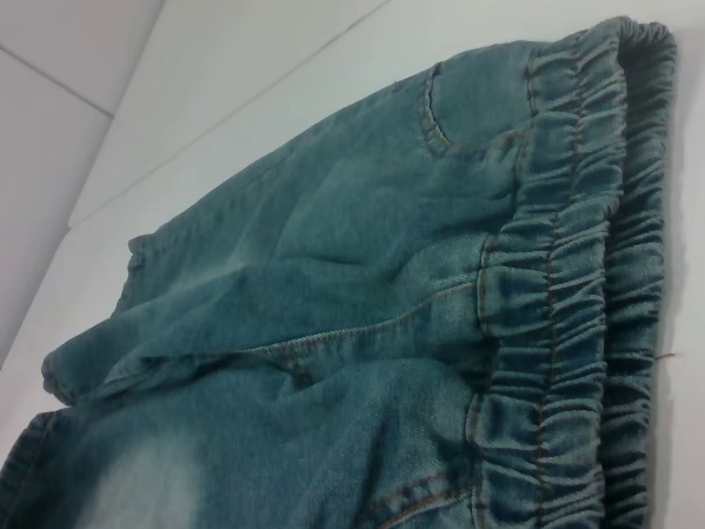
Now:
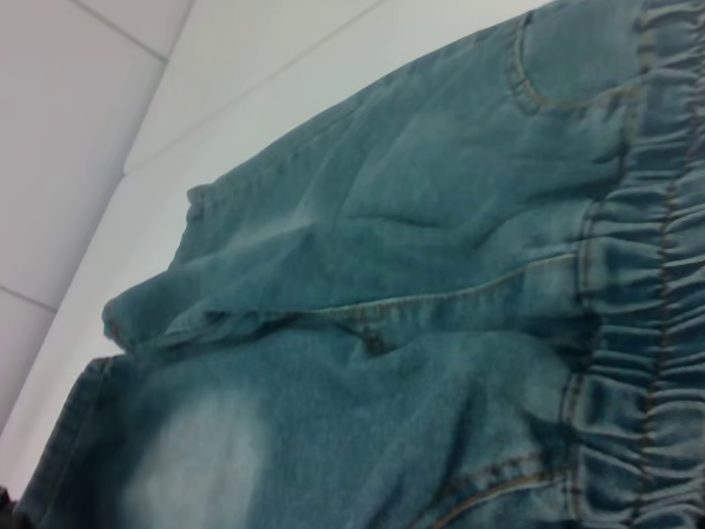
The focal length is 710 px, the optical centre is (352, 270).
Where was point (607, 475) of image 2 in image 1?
[509, 487]
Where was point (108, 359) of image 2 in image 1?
[52, 415]
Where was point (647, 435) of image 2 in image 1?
[542, 446]
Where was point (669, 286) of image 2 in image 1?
[554, 308]
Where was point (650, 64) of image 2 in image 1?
[538, 107]
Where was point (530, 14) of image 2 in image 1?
[438, 66]
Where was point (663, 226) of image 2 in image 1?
[548, 254]
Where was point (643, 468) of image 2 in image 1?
[540, 478]
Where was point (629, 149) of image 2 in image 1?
[520, 185]
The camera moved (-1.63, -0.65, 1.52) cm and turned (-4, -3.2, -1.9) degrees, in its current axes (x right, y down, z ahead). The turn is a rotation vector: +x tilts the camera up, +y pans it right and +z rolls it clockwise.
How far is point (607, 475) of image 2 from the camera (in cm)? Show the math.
Same point in image 1: (509, 487)
Lens distortion: small
With the camera's turn undone = (509, 487) rotated by (4, 3.2, 1.9) degrees = (541, 442)
Parallax in x = 541 - 607 = -66 px
Pixels from centre = 541 - 352 = 189 px
Depth = (focal length * move right - pixels from centre * move ahead) / parallax = (710 * (-1.63) - 189 * 1.52) / (-66) = (-1157.3 - 287.28) / (-66) = -1444.58 / (-66) = 21.9 cm
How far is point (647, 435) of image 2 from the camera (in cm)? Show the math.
Same point in image 1: (542, 446)
Lens distortion: small
With the camera's turn undone = (542, 446) rotated by (4, 3.2, 1.9) degrees = (577, 403)
Parallax in x = 577 - 647 = -70 px
Pixels from centre = 577 - 352 = 225 px
Depth = (focal length * move right - pixels from centre * move ahead) / parallax = (710 * (-1.63) - 225 * 1.52) / (-70) = (-1157.3 - 342) / (-70) = -1499.3 / (-70) = 21.4 cm
